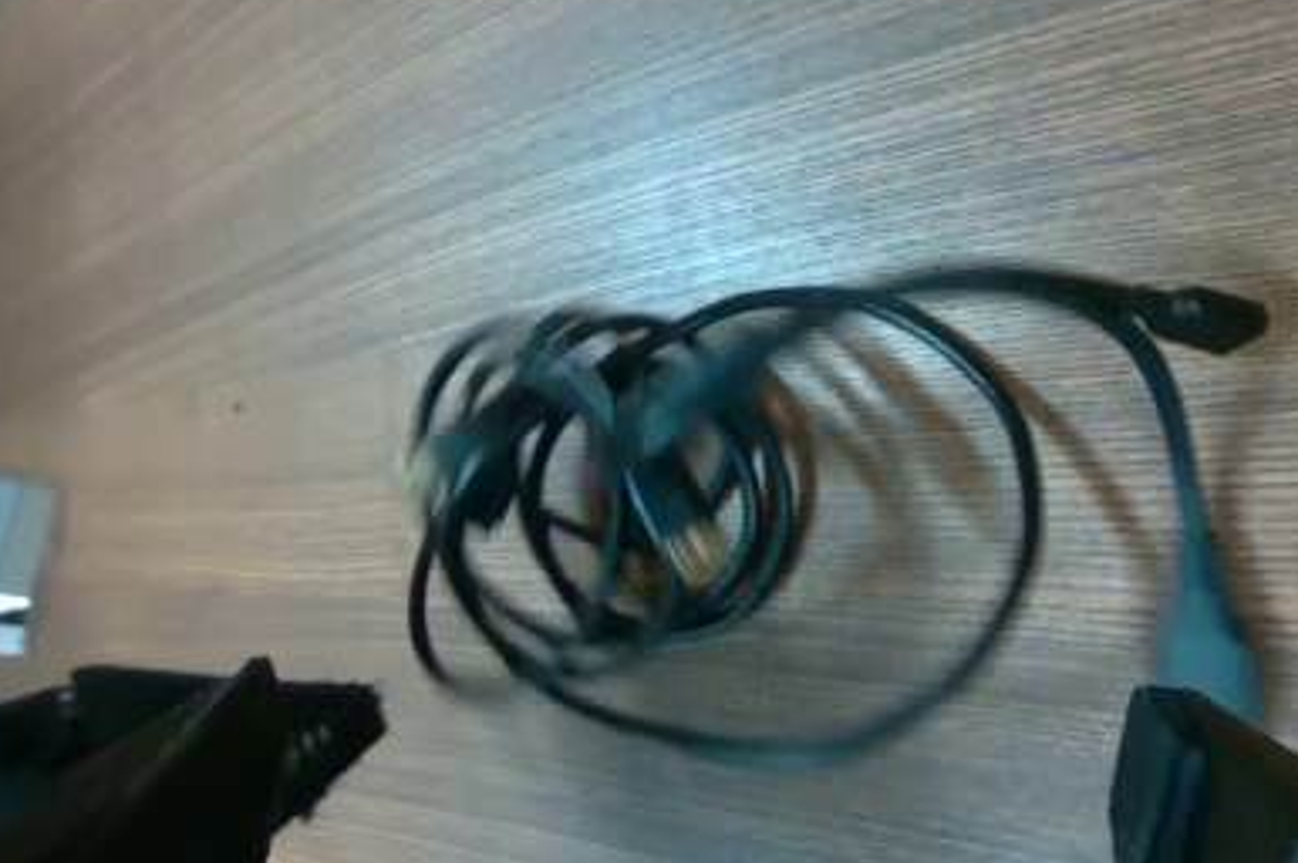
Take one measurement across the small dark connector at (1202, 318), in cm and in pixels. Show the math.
Real size ~ 2.6 cm
Edge pixels: (1143, 303), (1260, 333)
Apparent size = sqrt((1260 - 1143)**2 + (333 - 303)**2) = 121 px
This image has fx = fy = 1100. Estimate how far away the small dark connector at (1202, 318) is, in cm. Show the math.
Distance from the camera = focal length * real size / apparent size = 1100 * 2.6 / 121 = 23.6 cm
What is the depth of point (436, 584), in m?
0.422
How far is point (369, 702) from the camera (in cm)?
30.4
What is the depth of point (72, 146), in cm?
65.0
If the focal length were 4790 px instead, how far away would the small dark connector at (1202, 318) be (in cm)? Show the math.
Distance from the camera = focal length * real size / apparent size = 4790 * 2.6 / 121 = 102.9 cm
